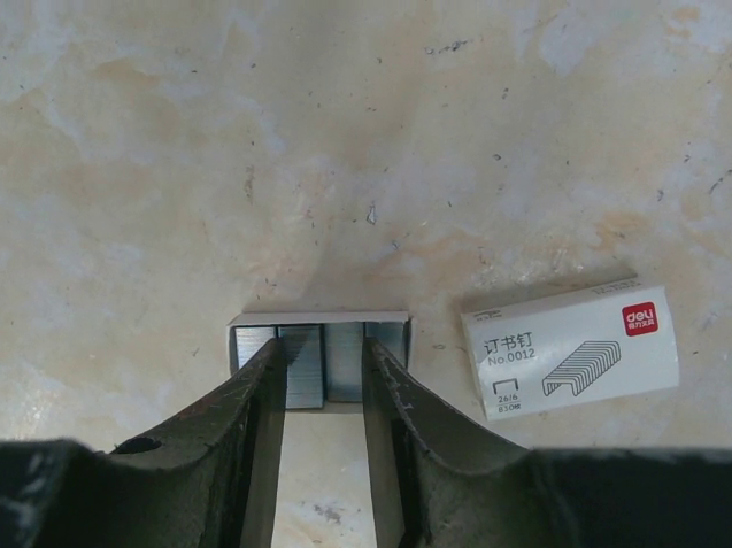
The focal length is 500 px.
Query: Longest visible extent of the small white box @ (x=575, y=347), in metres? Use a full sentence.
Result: The true length of the small white box @ (x=575, y=347), not its pixel size, is 0.055 m.
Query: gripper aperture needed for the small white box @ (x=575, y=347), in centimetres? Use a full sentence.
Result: The width of the small white box @ (x=575, y=347) is 3.1 cm.
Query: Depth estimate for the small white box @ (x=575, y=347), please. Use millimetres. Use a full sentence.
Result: From the lens, the small white box @ (x=575, y=347) is about 138 mm away.
